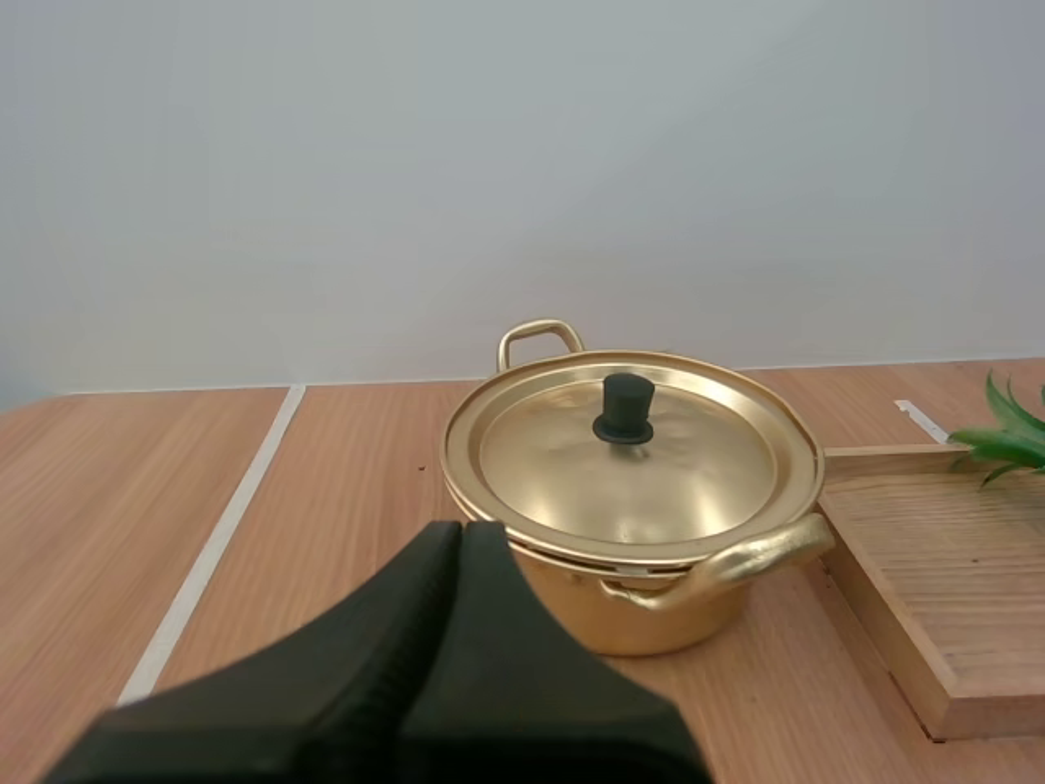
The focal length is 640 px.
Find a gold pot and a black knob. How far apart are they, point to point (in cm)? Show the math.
Gold pot: at (639, 492), depth ≈ 25.5 cm
Black knob: at (622, 410), depth ≈ 27.6 cm
Difference in the image plane ≈ 3.2 cm
Depth difference = 27.6 − 25.5 = 2.1 cm
Straight-line distance = √(difference in the image plane² + depth difference²) = √(3.2² + 2.1²) = 3.8 cm
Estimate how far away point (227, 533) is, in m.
0.347
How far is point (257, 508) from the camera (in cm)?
36.5
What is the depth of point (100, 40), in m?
0.374
